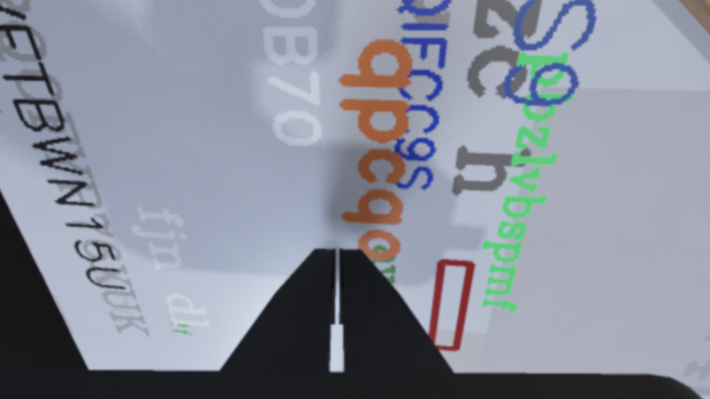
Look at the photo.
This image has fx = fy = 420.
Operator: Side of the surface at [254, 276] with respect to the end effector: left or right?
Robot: Left
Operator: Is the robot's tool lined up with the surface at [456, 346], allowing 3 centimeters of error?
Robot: No
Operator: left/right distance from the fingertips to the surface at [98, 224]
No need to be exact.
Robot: Left by 3 inches
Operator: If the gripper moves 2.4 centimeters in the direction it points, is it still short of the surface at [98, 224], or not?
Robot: No
